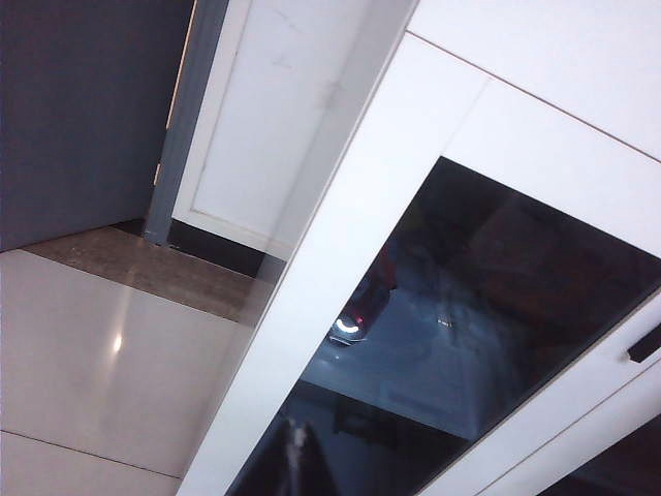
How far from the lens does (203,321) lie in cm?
121.5

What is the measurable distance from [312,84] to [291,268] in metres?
0.698

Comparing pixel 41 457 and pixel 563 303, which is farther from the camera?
pixel 41 457

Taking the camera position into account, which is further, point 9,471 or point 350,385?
point 9,471

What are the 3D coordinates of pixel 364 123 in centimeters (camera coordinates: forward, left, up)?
(37.0, -1.9, 9.9)

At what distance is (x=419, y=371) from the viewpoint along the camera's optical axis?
552 mm

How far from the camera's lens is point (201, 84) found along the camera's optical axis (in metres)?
1.051

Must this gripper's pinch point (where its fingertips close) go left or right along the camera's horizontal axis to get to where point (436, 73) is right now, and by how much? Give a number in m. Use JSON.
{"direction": "right", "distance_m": 0.080}

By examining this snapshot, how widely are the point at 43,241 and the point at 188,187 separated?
37.2 cm

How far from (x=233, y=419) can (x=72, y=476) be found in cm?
44.3

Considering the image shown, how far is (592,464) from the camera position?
620 millimetres

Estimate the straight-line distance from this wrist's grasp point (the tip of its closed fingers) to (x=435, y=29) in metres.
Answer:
0.308

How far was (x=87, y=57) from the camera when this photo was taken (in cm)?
87.0

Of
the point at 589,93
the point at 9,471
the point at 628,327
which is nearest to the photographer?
the point at 589,93

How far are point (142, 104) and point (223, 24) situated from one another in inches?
9.89

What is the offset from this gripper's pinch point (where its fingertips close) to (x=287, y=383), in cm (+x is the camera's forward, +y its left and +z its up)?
(48.1, 5.4, -12.7)

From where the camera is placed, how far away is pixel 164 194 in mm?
1236

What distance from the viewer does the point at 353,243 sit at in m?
0.442

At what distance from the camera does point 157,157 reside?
1188mm

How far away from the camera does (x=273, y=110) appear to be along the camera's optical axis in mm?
1087

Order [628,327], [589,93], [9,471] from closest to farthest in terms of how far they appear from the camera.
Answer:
[589,93], [628,327], [9,471]

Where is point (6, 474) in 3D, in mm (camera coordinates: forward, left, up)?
(806, 576, -391)

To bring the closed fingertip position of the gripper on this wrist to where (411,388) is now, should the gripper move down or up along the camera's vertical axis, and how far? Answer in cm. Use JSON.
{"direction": "down", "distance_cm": 13.1}

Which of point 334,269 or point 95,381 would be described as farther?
point 95,381

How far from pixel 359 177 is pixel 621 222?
0.226m

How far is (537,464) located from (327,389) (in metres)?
0.304

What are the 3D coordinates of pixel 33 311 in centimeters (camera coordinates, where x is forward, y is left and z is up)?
(104.8, 68.0, -13.9)
